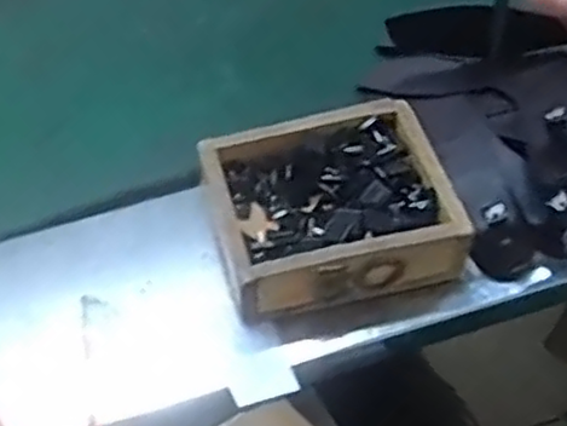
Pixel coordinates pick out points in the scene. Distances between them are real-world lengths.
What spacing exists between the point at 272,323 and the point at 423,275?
12.3 cm

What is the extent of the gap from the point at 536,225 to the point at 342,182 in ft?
0.523

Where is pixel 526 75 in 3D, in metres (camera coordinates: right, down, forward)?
(0.202, -0.114, 0.697)

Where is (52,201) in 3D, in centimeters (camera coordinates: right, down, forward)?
(-26.2, -1.3, 86.9)

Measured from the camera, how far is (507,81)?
71.1 centimetres

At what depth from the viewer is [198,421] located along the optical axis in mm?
530

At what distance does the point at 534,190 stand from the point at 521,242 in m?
0.043

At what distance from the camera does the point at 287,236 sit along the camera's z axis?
0.627 metres

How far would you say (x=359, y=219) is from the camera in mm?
614

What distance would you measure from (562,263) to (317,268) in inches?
8.36

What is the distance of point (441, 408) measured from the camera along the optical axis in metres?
1.074

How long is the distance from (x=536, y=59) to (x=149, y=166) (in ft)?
1.321

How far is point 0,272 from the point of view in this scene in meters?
0.638

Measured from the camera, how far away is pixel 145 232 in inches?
26.38

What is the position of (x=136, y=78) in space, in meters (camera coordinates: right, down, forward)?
(-0.170, -0.153, 0.897)

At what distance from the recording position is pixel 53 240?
65.7 cm

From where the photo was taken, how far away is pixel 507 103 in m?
0.718

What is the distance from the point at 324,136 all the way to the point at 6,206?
406 mm
